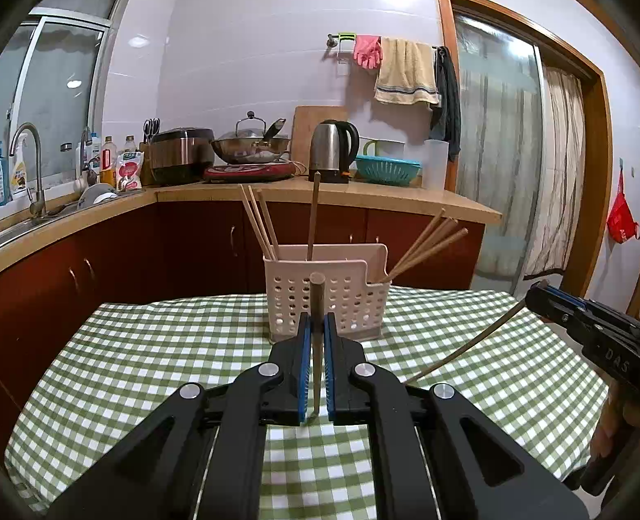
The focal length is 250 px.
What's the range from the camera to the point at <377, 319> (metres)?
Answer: 0.388 m, roughly.
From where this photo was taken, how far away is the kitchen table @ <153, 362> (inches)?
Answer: 11.8 in.
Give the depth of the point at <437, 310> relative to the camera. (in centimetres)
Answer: I'd estimate 47.7 cm.
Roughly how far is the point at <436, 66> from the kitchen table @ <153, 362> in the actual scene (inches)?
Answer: They're about 56.7 in apart.
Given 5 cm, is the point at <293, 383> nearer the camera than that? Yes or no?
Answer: no
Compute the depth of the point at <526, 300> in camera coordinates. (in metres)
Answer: Depth: 0.140 m.
